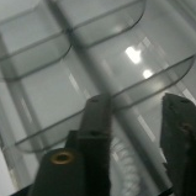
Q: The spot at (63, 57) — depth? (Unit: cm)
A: About 20.0 cm.
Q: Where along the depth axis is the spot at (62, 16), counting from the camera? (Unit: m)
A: About 0.221 m.
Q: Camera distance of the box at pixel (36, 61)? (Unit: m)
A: About 0.192 m.
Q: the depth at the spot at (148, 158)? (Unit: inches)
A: About 6.2 in.
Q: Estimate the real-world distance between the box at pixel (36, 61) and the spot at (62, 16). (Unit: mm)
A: About 51 mm.
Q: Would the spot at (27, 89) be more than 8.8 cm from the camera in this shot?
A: Yes.
